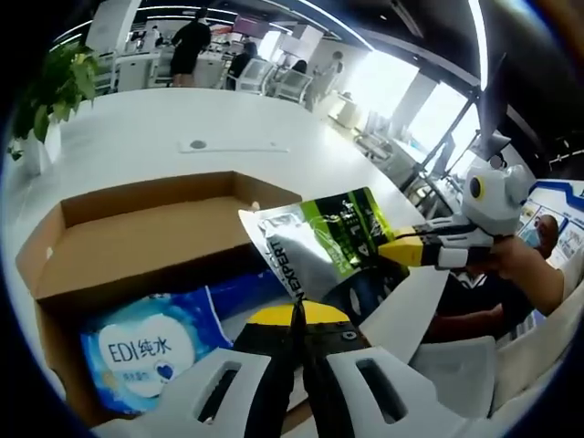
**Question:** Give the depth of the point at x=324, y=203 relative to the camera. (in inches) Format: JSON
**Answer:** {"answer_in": 7.1}

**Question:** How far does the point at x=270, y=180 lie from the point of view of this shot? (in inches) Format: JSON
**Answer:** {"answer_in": 15.6}

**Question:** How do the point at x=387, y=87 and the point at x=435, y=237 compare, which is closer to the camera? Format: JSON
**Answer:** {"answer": "point at x=435, y=237"}

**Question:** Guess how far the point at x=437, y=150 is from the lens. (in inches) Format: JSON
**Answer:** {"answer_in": 29.3}

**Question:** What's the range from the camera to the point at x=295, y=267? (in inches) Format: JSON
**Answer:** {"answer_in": 5.4}

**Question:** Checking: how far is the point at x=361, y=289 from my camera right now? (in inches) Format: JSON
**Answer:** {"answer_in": 6.6}

